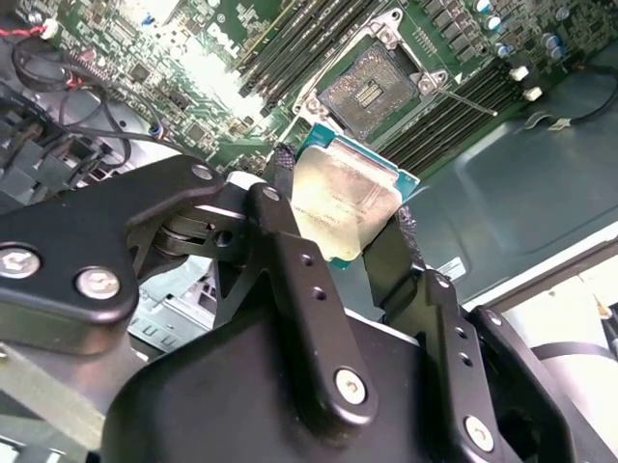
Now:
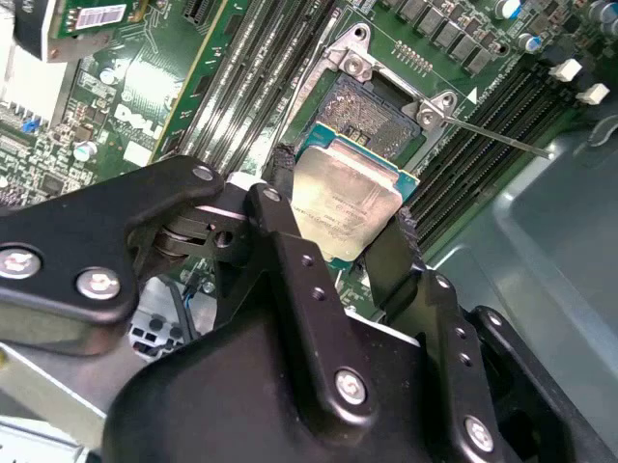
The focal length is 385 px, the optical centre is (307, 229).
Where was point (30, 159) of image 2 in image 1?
[130, 48]
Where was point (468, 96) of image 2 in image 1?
[455, 78]
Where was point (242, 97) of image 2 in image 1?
[304, 40]
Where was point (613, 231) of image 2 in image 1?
[523, 178]
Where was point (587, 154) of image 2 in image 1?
[521, 134]
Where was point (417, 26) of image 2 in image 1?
[433, 20]
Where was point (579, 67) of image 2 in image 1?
[527, 72]
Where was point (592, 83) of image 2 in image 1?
[533, 85]
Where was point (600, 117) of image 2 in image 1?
[534, 111]
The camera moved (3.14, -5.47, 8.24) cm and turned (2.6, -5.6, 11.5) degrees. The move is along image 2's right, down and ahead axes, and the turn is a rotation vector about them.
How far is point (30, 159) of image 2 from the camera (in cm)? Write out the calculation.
In image 1: (130, 48)
Lens distortion: small
Corrected for the turn = (130, 48) rotated by (-2.6, 5.6, -11.5) degrees = (148, 109)
Parallax in x = 148 − 30 = 118 px
Pixels from centre = 148 − 307 = -159 px
Depth = (focal length × move right − pixels from centre × move ahead) / parallax = (385 × 3.14 − (-159) × 8.24) / 118 = (1208.9 − (-1310.16)) / 118 = 2519.06 / 118 = 21.3 cm
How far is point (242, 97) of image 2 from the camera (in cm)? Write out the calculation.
In image 1: (304, 40)
Lens distortion: small
Corrected for the turn = (304, 40) rotated by (-2.6, 5.6, -11.5) degrees = (306, 62)
Parallax in x = 306 − 242 = 64 px
Pixels from centre = 306 − 307 = -1 px
Depth = (focal length × move right − pixels from centre × move ahead) / parallax = (385 × 3.14 − (-1) × 8.24) / 64 = (1208.9 − (-8.24)) / 64 = 1217.14 / 64 = 19.0 cm
